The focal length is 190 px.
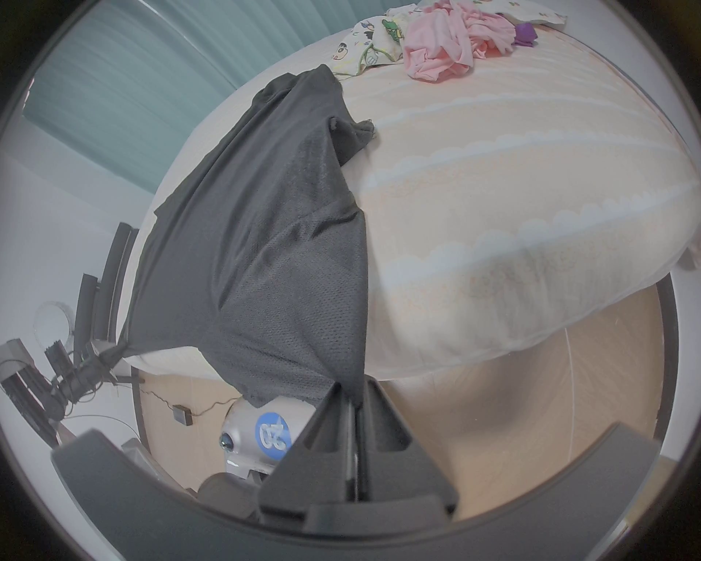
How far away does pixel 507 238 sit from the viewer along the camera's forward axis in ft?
0.290

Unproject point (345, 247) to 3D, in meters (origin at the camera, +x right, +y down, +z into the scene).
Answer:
(-0.003, -0.020, 0.113)

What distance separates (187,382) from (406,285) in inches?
52.07

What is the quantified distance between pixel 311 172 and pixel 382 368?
148mm

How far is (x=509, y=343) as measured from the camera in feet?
0.314

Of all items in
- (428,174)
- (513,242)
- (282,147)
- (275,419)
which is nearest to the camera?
(513,242)

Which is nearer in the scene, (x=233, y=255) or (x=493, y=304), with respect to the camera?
(x=493, y=304)

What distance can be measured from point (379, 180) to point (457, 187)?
0.182 ft

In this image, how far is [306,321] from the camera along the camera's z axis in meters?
0.105

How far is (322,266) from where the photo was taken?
111 millimetres

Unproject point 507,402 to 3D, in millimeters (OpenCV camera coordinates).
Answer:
(396, 306, 336)

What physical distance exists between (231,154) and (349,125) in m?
0.218

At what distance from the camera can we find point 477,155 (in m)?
0.106

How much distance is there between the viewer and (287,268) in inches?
4.84

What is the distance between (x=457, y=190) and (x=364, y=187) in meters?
0.065

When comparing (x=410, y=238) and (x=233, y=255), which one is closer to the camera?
(x=410, y=238)

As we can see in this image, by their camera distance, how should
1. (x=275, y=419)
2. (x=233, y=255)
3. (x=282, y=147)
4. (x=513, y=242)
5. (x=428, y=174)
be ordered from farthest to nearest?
1. (x=275, y=419)
2. (x=282, y=147)
3. (x=233, y=255)
4. (x=428, y=174)
5. (x=513, y=242)

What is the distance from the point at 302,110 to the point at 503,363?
658mm

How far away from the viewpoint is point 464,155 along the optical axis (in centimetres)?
11.0

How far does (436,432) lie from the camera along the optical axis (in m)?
0.381

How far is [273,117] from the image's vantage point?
0.216 metres

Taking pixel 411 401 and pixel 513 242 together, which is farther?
pixel 411 401

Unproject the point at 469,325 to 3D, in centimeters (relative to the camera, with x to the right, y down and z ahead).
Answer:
(6.8, 2.5, 9.5)
